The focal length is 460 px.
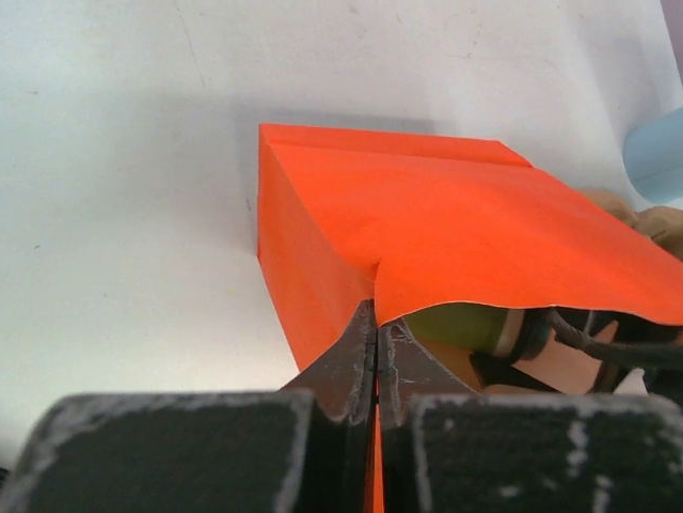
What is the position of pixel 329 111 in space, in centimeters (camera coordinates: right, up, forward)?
(-1.0, 13.7, 43.7)

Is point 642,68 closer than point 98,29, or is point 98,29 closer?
point 98,29

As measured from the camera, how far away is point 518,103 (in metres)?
0.513

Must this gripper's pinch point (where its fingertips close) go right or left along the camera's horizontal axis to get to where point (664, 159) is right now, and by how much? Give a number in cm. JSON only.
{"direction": "right", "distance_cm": 37.0}

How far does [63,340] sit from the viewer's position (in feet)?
1.119

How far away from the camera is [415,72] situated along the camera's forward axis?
476 millimetres

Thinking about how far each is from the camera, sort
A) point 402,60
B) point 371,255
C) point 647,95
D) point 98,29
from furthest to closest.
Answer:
point 647,95, point 402,60, point 98,29, point 371,255

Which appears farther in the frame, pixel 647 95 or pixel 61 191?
pixel 647 95

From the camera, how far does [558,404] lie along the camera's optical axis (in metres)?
0.032

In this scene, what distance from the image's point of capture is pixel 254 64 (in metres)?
0.423

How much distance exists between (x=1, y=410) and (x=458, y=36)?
0.530 metres

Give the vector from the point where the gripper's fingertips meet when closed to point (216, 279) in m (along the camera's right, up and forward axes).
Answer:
(-0.112, 0.000, 0.230)

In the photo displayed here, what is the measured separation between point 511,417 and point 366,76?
0.466 meters

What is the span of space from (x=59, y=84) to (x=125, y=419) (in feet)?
1.367

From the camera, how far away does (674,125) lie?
0.495 meters

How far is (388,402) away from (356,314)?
0.057 meters

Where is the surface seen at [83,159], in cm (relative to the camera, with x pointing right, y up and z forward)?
(-19.5, 7.4, 36.7)

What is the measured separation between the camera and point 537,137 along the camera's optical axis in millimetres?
513

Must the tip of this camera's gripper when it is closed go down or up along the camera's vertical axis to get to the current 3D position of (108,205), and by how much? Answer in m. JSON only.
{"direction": "up", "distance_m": 0.057}

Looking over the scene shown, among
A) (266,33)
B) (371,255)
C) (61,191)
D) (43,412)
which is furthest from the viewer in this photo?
(266,33)

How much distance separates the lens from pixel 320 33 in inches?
17.71

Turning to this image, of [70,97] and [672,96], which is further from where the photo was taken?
[672,96]

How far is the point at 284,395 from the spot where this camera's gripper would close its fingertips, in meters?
0.115

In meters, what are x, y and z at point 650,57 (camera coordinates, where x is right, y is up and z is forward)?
(0.436, 0.281, 0.605)

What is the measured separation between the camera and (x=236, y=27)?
1.393ft

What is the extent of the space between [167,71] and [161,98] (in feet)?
0.086
